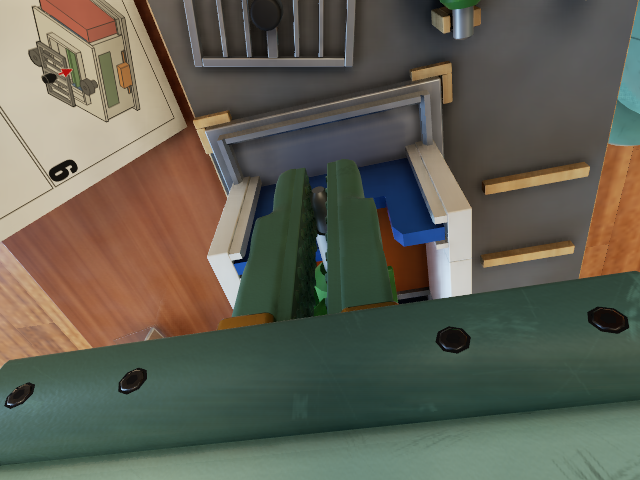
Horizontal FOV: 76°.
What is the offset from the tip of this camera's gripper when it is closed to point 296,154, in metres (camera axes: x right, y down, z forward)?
(-0.016, -0.037, 0.119)

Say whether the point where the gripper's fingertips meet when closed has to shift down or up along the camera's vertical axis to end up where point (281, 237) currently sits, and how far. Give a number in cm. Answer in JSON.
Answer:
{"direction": "down", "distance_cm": 1.9}

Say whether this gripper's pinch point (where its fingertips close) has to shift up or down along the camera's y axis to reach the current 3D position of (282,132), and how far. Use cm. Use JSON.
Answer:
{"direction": "up", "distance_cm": 4.8}

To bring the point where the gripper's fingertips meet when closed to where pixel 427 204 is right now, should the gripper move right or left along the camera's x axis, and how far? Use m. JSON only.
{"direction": "right", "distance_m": 0.056}

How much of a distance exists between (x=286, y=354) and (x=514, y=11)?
0.250m

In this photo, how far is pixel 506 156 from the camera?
0.282 metres

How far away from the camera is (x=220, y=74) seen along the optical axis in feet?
0.819

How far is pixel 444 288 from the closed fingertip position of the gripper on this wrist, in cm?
13.2

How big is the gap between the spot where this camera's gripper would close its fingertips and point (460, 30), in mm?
125

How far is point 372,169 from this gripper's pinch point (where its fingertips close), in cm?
12.2

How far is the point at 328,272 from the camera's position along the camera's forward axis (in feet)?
0.318

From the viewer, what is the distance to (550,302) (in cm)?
6.0

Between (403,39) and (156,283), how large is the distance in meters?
0.284

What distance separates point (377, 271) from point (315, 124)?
0.576 ft

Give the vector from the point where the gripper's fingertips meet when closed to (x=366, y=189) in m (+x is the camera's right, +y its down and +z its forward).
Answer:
(0.028, -0.011, 0.096)

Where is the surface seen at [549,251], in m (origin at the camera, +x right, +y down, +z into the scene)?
(0.182, 0.009, 0.322)

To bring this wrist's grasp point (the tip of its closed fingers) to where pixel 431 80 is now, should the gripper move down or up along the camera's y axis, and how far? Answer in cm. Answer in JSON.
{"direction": "up", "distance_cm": 7.6}

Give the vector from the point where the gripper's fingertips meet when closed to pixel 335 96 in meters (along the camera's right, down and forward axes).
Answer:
(0.009, -0.071, 0.106)

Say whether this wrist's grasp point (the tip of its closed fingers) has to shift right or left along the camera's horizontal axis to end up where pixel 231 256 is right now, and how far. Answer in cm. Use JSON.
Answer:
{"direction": "left", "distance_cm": 4.7}

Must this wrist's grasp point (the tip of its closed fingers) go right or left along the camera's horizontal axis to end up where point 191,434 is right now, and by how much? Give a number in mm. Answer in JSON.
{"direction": "left", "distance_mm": 18}
